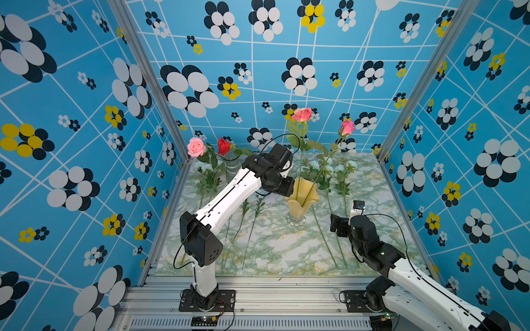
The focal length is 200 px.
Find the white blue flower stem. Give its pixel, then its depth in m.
(313, 208), 1.001 m
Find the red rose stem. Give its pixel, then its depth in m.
(225, 147), 0.852 m
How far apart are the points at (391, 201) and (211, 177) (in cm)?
92.8
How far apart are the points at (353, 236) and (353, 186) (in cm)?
48.9
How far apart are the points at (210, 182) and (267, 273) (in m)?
0.531
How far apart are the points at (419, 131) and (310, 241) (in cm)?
72.5
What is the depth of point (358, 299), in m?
0.744
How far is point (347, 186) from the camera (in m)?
1.074
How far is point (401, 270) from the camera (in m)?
0.534
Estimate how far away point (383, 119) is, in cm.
106.0
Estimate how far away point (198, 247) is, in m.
0.463
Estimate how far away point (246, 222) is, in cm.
96.0
